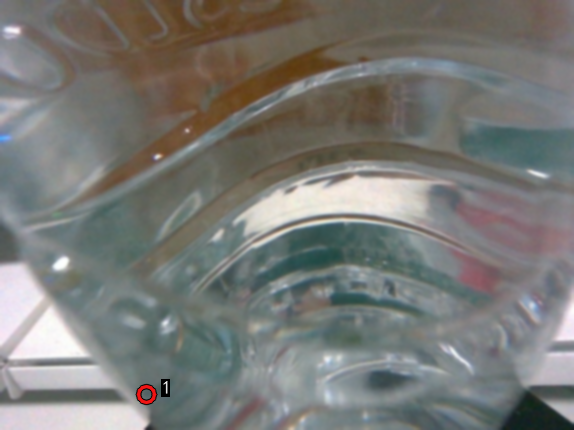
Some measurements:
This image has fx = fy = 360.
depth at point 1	192 millimetres
